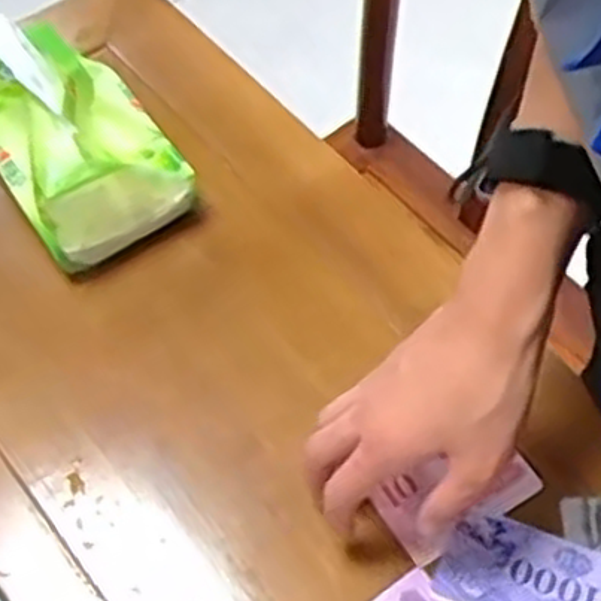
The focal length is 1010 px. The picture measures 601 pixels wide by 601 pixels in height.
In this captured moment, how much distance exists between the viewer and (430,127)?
3.427 ft

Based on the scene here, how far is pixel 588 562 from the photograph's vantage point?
0.530 metres

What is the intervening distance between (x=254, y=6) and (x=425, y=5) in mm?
1006

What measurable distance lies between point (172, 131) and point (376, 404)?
0.276m

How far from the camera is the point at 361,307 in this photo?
614 mm

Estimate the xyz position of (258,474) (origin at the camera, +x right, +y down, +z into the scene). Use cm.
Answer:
(-2.4, 9.9, 57.0)

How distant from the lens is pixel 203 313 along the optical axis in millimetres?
617

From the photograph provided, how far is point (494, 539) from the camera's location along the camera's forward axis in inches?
21.17

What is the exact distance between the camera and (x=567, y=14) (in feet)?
0.953

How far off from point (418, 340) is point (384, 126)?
57.7 centimetres

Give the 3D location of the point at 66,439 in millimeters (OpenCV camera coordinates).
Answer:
(-134, 79, 574)

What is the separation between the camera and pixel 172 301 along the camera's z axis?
632mm

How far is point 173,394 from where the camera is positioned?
1.934ft

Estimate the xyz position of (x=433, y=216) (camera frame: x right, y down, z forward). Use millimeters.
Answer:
(131, -82, 994)

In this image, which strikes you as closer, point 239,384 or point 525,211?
point 525,211

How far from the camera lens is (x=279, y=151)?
684 millimetres

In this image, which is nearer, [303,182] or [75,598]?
[75,598]

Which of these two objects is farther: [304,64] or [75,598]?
[304,64]

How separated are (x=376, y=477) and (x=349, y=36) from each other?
1723 millimetres

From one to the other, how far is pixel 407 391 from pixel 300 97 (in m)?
1.672

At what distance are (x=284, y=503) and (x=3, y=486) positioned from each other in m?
0.156

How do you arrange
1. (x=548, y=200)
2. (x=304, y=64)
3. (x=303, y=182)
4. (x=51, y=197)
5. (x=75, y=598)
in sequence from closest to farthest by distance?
(x=548, y=200) → (x=75, y=598) → (x=51, y=197) → (x=303, y=182) → (x=304, y=64)

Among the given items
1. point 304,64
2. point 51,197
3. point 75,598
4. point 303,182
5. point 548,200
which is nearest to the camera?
point 548,200
